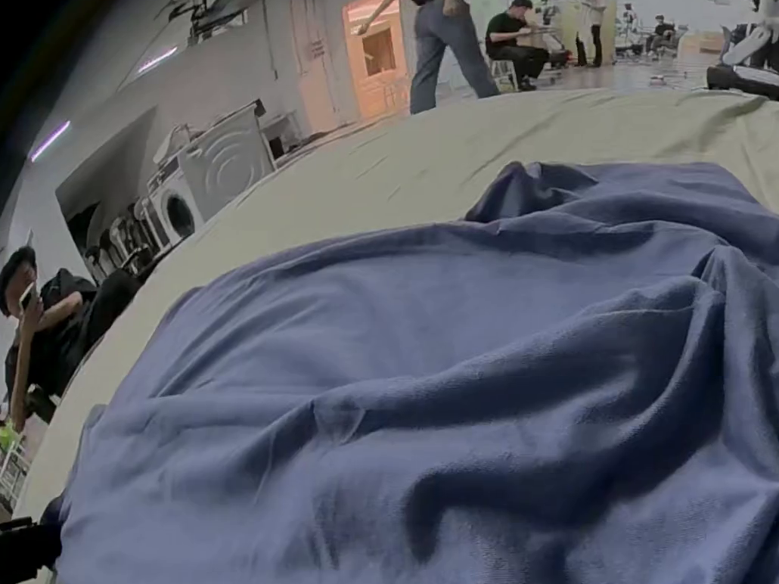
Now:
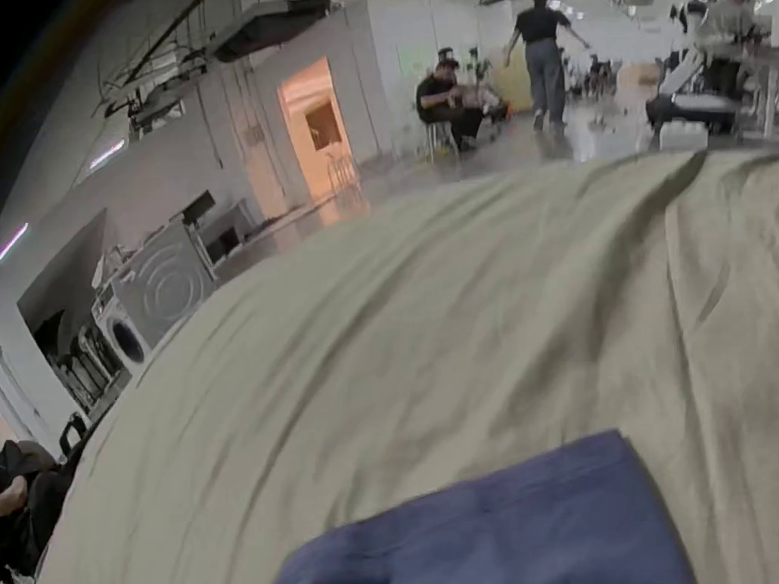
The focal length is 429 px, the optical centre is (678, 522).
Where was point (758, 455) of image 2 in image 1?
out of view
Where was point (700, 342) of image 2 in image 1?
[759, 156]
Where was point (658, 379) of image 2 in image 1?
[738, 159]
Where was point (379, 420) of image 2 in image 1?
[579, 152]
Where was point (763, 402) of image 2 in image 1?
out of view
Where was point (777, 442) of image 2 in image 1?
out of view
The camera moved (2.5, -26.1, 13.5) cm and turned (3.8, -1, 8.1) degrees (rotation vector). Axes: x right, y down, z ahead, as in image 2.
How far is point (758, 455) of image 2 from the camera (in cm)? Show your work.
Match in image 1: out of view, so can't triangulate
Depth ≈ 17.4 cm
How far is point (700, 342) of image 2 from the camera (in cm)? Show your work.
Match in image 1: (759, 156)
Lens distortion: too large to triangulate
Depth ≈ 21.3 cm
